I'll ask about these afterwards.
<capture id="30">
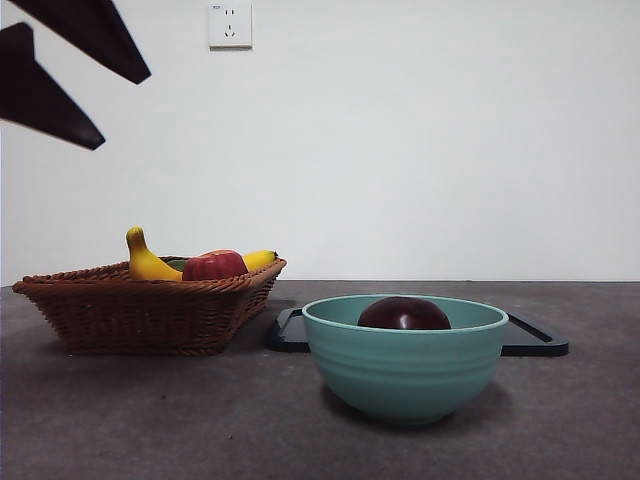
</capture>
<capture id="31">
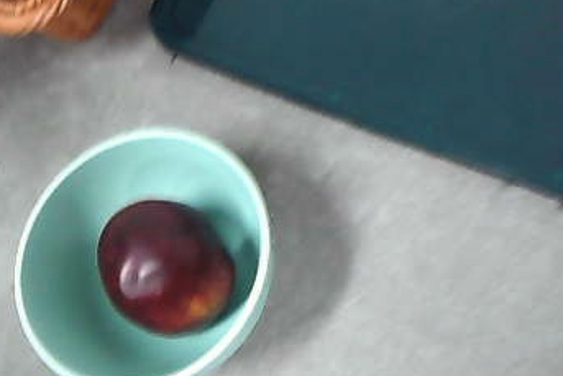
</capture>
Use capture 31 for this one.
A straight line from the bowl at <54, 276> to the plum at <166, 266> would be 71 mm long.
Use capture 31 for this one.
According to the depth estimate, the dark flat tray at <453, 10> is 361 mm from the camera.
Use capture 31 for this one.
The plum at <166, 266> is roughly 53 mm across.
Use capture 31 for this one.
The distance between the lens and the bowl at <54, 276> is 356 mm.
